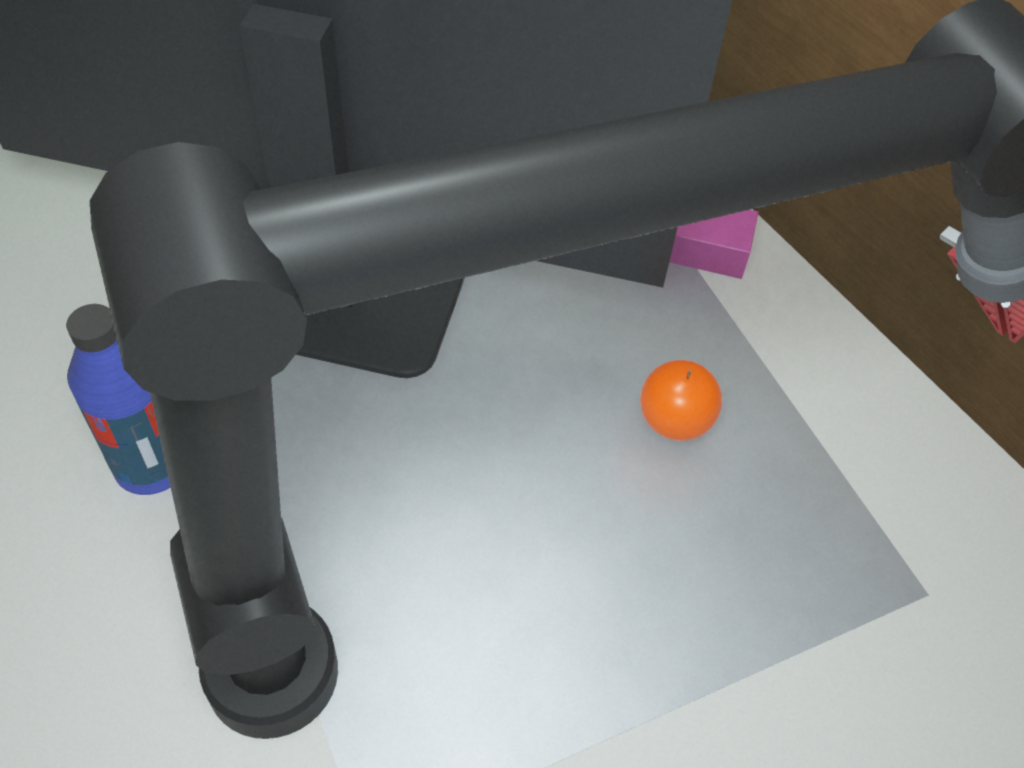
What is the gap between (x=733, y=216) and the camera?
969 mm

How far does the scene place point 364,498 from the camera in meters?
0.83

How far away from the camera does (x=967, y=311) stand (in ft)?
3.79

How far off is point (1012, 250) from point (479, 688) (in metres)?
0.44

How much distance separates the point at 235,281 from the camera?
0.38 meters

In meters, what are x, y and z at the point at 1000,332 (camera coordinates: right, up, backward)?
(0.340, 0.036, -0.757)

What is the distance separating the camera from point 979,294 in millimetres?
675

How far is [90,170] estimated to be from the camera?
3.345 ft

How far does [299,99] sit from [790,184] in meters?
0.39

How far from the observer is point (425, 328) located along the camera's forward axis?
0.91 m

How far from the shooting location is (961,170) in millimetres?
580

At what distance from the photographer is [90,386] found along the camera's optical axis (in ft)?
2.36

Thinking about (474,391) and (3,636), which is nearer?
(3,636)

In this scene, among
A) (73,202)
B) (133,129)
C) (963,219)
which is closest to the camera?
(963,219)

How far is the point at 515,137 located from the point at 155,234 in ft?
1.36

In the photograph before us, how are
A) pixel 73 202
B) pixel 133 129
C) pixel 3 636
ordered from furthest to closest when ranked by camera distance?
pixel 73 202, pixel 133 129, pixel 3 636

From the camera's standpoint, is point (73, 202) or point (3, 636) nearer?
point (3, 636)

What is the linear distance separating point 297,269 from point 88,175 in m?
0.70

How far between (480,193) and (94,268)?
626mm

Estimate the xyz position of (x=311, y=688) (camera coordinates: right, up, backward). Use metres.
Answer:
(-0.130, -0.198, -0.705)

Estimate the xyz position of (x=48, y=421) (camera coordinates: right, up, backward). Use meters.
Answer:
(-0.365, -0.030, -0.857)

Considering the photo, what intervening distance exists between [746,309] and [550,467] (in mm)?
243
